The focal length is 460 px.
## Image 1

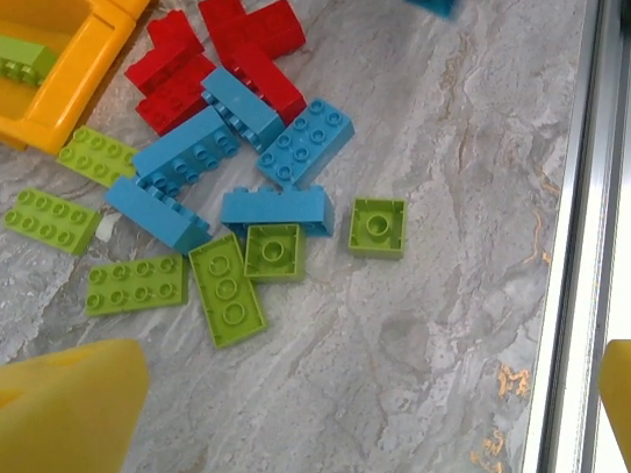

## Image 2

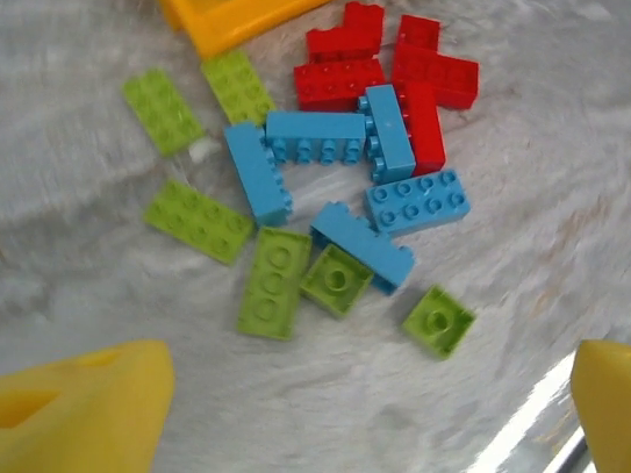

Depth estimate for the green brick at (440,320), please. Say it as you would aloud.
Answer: Eleven inches
